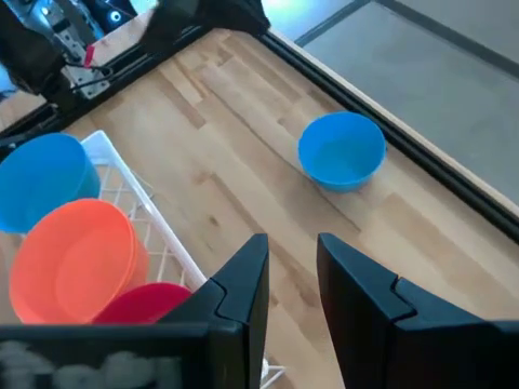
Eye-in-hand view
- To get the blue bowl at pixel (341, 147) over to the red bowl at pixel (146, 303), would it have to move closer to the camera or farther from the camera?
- closer
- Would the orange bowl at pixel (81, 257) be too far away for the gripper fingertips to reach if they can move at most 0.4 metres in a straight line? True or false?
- false
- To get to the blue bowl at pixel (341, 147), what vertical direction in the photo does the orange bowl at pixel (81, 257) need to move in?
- up
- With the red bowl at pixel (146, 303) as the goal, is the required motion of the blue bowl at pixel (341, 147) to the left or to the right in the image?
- left
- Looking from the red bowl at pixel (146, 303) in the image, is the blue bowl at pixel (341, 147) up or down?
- up
